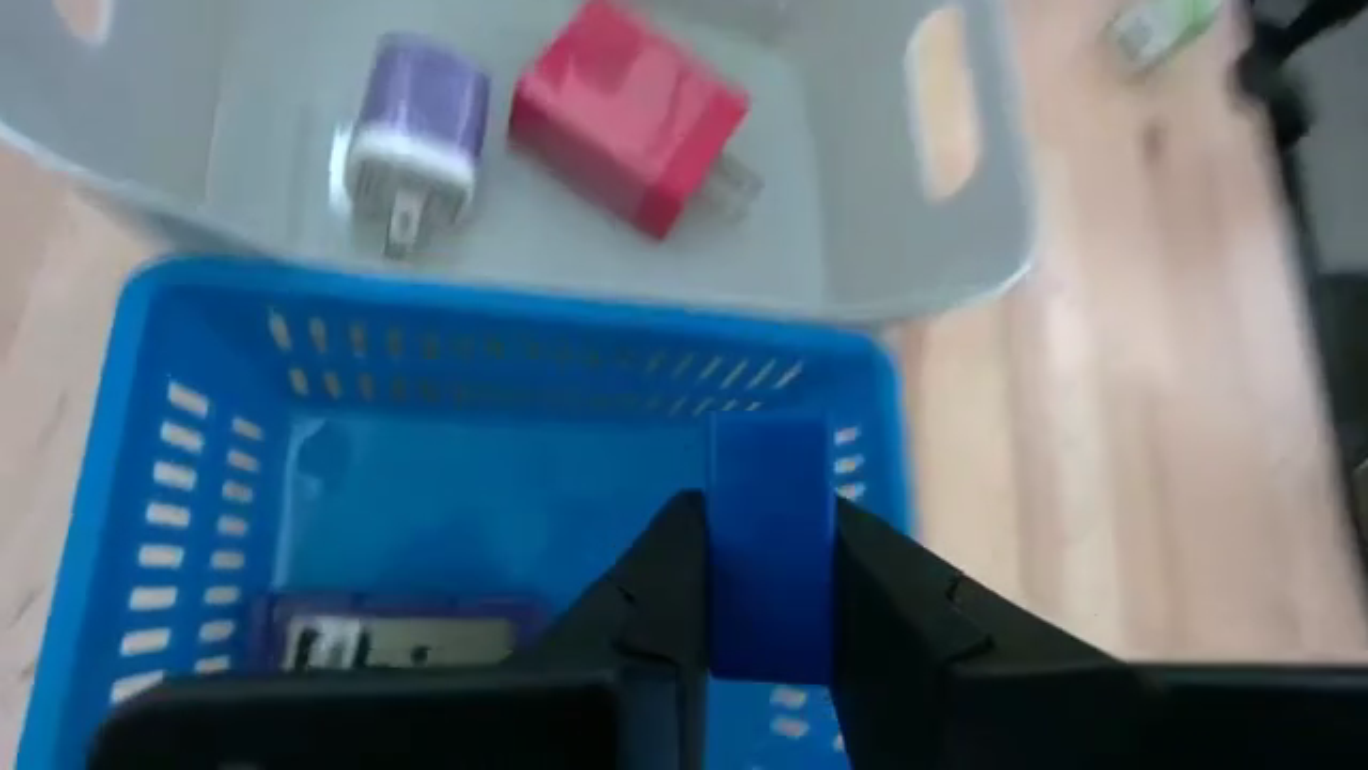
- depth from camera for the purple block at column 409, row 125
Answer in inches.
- 6.5 inches
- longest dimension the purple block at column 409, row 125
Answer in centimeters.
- 5.4 centimeters
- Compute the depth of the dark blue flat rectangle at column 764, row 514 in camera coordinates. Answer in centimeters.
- 9.3 centimeters
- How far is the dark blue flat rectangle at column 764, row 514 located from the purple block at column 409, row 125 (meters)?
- 0.134 meters
